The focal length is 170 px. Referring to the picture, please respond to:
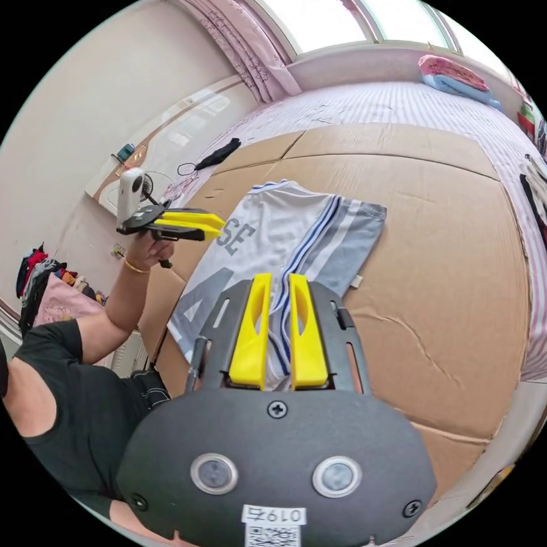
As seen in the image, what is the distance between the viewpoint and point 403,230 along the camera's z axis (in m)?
0.28

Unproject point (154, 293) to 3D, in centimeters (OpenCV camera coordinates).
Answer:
(-52.1, 8.3, 63.9)

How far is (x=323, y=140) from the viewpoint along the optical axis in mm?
580

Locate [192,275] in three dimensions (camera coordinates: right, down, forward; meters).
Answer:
(-0.260, 0.005, 0.513)

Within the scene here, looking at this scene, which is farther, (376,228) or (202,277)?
(202,277)

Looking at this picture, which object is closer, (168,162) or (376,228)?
(376,228)

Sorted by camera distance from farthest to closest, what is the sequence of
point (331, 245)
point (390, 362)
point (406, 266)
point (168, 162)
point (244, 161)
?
1. point (168, 162)
2. point (244, 161)
3. point (331, 245)
4. point (406, 266)
5. point (390, 362)

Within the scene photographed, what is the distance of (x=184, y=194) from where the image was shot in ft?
3.72

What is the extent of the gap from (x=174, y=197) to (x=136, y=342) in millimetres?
1246

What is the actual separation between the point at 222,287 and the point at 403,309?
39.1 cm

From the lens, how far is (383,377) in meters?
0.20

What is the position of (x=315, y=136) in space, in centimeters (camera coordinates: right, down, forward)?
(18.9, -63.4, 63.2)

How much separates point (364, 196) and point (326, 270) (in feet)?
0.73

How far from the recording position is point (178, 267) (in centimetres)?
61.0

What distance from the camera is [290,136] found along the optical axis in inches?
29.41

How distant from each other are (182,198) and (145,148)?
2.961ft

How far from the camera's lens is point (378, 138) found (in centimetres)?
44.2

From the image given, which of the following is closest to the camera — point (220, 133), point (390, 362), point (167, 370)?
point (390, 362)

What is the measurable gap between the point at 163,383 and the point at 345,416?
0.64 m

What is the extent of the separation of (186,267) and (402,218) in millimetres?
661

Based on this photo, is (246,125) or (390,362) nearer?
(390,362)

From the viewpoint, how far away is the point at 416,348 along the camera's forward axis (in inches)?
7.38

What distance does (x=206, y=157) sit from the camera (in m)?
1.41
